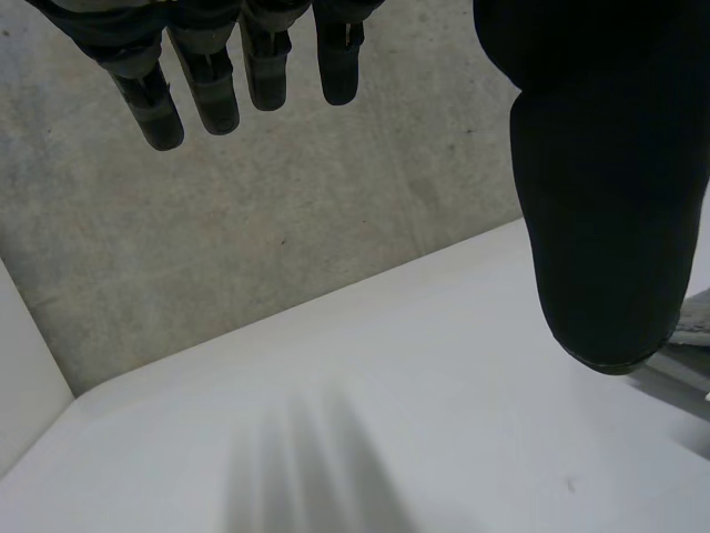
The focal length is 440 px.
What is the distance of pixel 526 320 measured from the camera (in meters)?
0.384

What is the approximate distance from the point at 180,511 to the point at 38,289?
466 mm

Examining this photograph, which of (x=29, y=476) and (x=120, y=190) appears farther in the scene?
(x=120, y=190)

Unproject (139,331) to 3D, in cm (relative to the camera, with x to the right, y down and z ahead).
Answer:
(-31.7, 9.0, 63.3)

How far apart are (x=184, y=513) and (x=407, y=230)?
1.706ft

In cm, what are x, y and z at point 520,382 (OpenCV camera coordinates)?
(11.3, 7.7, 29.7)

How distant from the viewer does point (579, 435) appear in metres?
0.232

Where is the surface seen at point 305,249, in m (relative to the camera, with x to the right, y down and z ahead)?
(-0.078, -0.032, 0.672)

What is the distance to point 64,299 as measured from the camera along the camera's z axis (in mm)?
604

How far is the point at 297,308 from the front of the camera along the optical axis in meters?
0.667

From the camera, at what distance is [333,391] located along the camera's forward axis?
37.5cm

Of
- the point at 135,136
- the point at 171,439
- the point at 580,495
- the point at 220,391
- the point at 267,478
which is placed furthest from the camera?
the point at 135,136

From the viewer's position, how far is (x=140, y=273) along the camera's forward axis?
62.2 cm

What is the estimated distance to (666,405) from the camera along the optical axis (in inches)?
9.13

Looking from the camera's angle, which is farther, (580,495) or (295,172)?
(295,172)

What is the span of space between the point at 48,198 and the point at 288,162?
32.8 cm

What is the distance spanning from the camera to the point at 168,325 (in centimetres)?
64.1

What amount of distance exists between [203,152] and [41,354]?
1.139 ft

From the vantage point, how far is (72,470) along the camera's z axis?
392 mm

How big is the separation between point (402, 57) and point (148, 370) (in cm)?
59.7

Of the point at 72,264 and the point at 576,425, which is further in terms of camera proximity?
the point at 72,264

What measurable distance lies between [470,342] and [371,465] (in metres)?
0.156

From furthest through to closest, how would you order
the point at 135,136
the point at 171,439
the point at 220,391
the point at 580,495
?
the point at 135,136, the point at 220,391, the point at 171,439, the point at 580,495
